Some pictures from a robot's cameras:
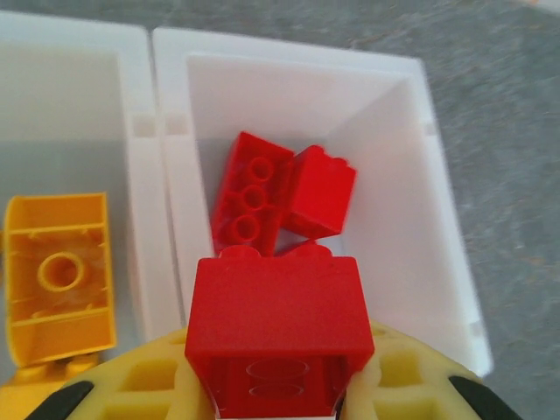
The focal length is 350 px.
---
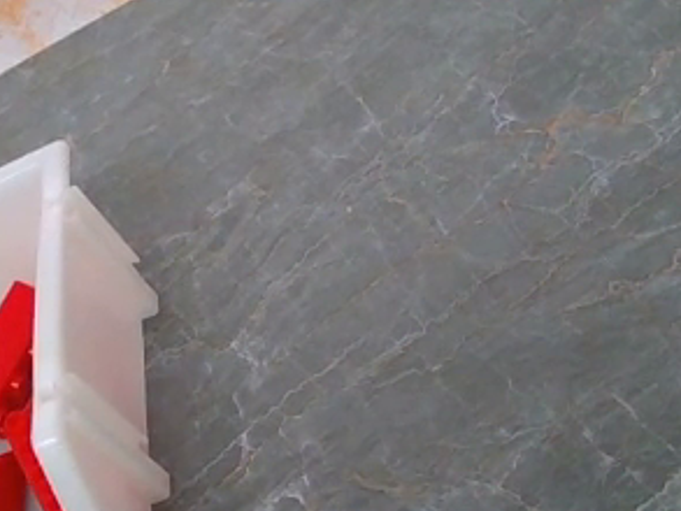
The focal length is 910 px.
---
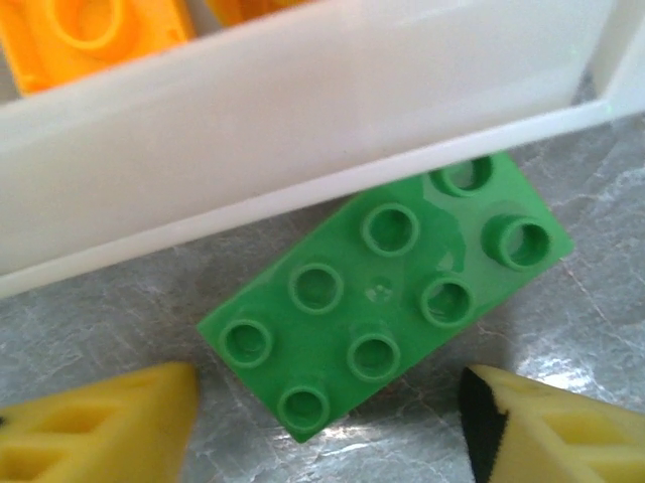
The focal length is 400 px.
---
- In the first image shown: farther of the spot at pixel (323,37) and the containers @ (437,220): the spot at pixel (323,37)
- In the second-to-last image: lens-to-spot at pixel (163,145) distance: 0.464 meters
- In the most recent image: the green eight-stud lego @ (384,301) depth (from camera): 0.072 meters
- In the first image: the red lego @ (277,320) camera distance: 0.060 meters
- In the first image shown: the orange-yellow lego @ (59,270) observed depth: 0.127 meters
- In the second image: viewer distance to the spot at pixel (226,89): 0.471 meters
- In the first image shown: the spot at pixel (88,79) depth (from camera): 0.116 meters
